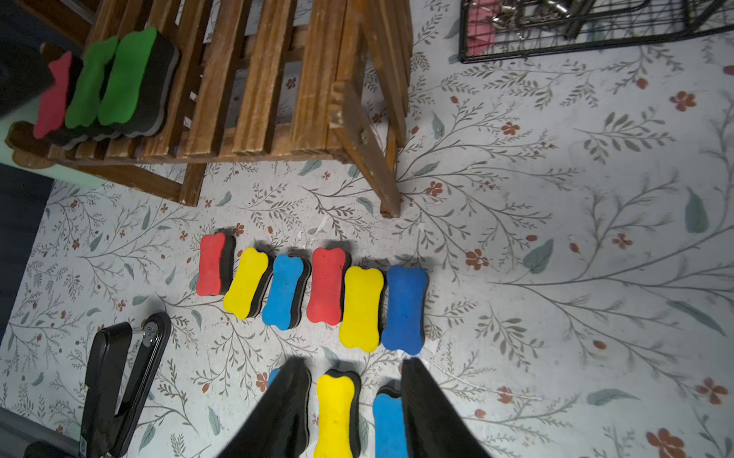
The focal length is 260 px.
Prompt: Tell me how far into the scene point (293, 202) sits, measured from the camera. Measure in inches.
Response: 12.5 in.

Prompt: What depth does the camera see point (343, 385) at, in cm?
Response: 23.4 cm.

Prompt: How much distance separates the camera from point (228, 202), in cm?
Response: 34.9 cm.

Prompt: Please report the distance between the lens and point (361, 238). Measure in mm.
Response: 280 mm.

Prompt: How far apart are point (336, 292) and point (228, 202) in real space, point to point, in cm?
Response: 20.3 cm.

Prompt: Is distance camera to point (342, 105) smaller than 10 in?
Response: Yes.

